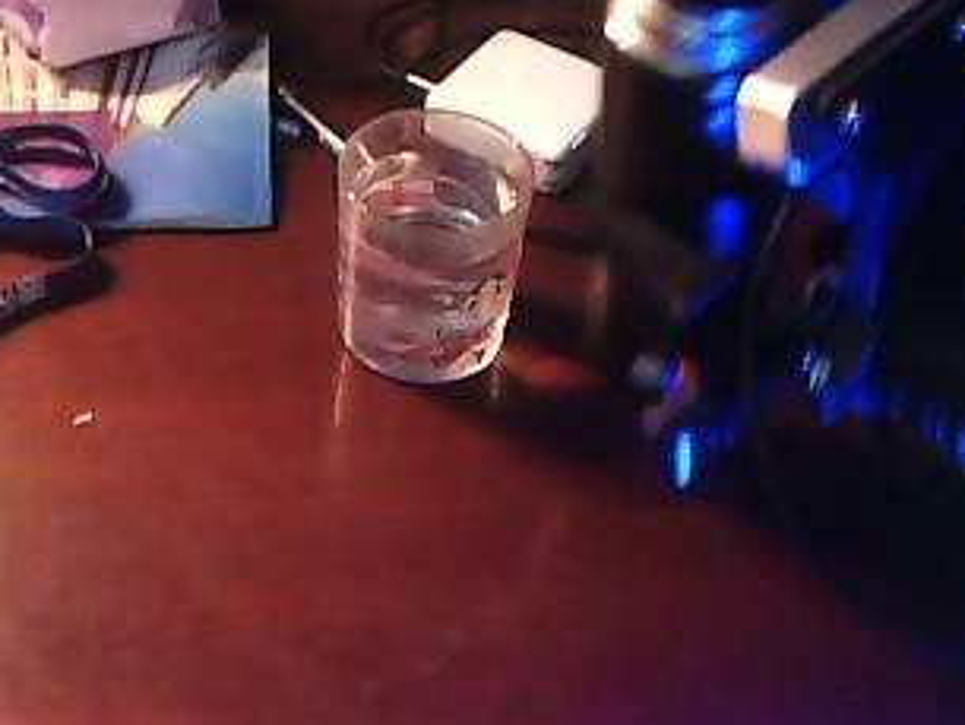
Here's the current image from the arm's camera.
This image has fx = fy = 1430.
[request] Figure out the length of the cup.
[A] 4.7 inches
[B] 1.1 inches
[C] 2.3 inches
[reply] [A]
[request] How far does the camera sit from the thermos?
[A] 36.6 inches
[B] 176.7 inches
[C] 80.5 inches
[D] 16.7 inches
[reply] [D]
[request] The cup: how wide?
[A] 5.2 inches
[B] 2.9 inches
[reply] [B]
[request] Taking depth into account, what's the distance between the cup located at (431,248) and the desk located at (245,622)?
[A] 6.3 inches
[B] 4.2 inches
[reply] [A]
